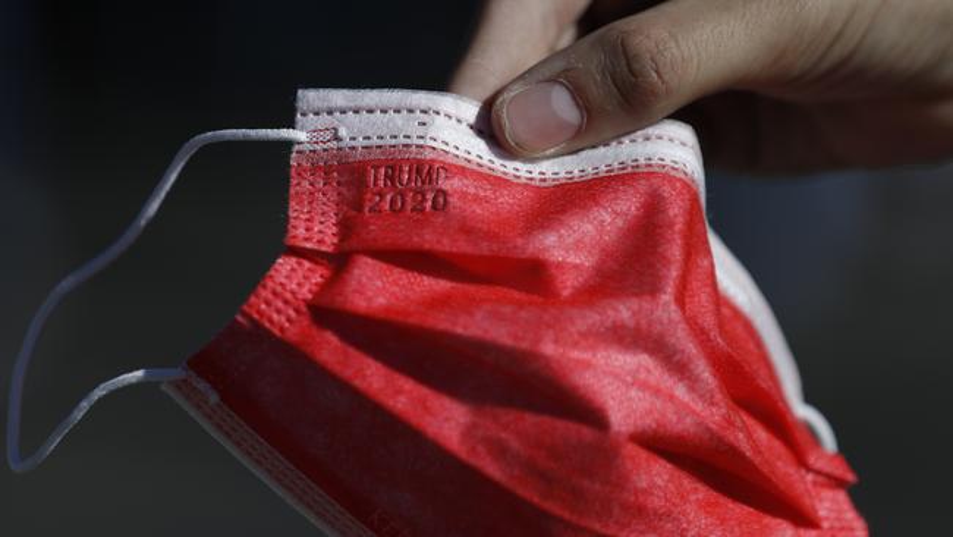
Input: distance camera the elastic ear loop at <94, 270>
A rough figure will do.
Output: approximately 33 cm
Input: distance camera the surface at <620, 115>
A rough figure will do.
Output: approximately 35 cm
Input: distance camera the surface at <453, 383>
A rough figure will do.
Output: approximately 32 cm
